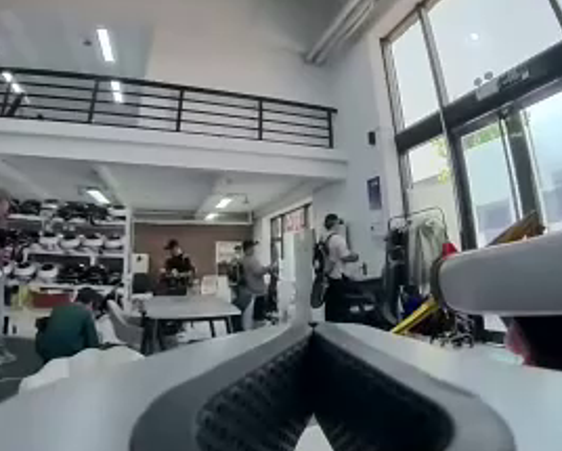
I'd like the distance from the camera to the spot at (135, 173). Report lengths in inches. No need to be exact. Close to 175 inches.
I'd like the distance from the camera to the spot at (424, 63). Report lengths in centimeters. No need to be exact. The camera is 358 centimeters from the spot at (424, 63).
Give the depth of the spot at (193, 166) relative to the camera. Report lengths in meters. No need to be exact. I'd say 4.14 meters.
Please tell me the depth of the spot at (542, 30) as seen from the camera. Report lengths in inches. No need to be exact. Depth: 80 inches.
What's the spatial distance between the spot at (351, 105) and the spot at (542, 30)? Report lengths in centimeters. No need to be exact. Somewhere around 293 centimeters.
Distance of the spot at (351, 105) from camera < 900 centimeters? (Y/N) Y
